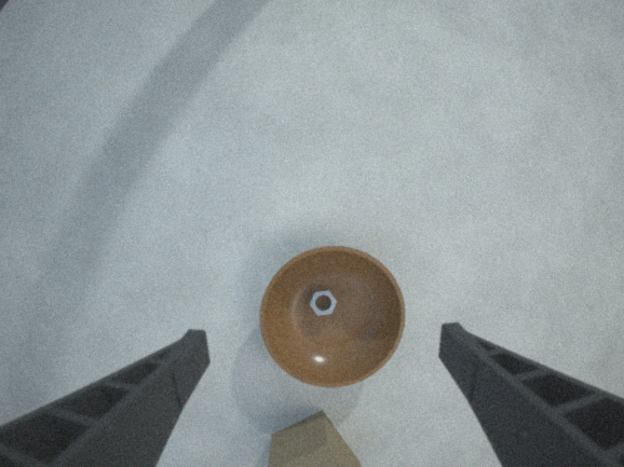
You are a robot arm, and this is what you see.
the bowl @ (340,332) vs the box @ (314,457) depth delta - 1.9 inches
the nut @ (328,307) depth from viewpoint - 8.9 inches
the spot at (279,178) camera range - 9.4 inches
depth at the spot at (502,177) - 9.7 inches
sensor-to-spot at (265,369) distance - 9.2 inches
